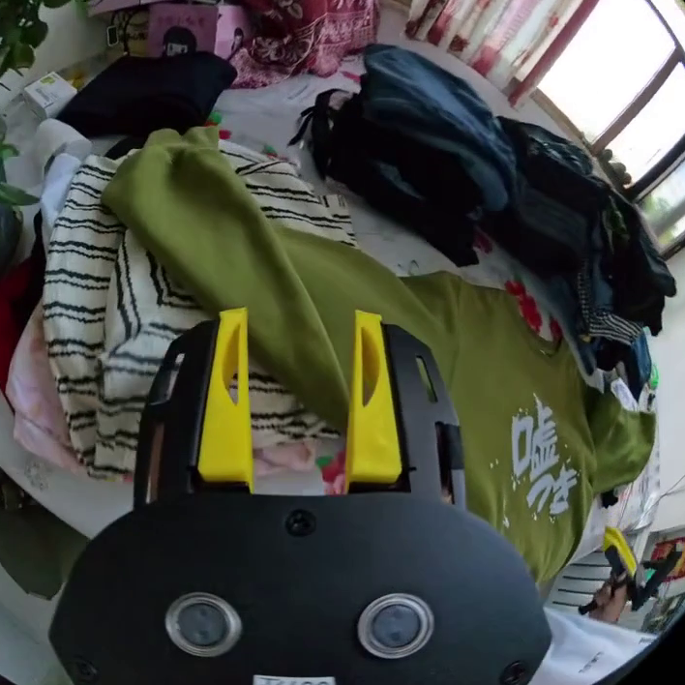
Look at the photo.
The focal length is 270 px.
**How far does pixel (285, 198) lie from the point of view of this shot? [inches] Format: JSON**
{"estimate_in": 11.9}

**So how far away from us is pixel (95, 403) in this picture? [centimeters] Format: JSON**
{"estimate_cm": 16.2}

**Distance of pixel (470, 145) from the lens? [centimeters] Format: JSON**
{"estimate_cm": 33.6}

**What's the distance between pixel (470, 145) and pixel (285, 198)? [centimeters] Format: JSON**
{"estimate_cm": 30.8}

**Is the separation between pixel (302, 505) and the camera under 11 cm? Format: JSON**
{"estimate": true}

